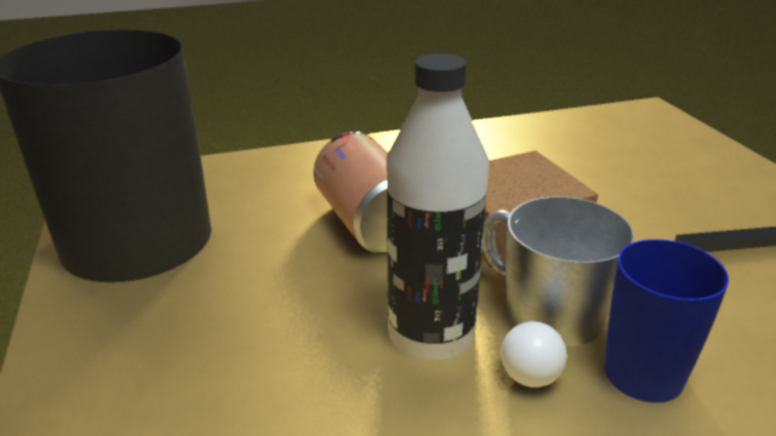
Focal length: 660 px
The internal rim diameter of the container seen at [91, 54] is 135 mm.
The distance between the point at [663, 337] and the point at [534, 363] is 80 mm.
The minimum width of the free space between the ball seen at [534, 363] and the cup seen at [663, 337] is 29 mm.
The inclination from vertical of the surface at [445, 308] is 0°.
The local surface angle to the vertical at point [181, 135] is 1°.
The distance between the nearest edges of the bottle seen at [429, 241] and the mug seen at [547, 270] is 22 mm.
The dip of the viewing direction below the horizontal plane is 32°.
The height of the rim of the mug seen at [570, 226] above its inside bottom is 76 mm.
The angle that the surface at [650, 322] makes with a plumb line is 2°.
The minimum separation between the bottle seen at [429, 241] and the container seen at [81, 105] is 191 mm.
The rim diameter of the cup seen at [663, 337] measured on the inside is 61 mm.
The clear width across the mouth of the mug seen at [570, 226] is 85 mm.
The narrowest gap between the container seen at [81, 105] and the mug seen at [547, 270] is 245 mm.
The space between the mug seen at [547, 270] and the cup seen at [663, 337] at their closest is 4 mm.
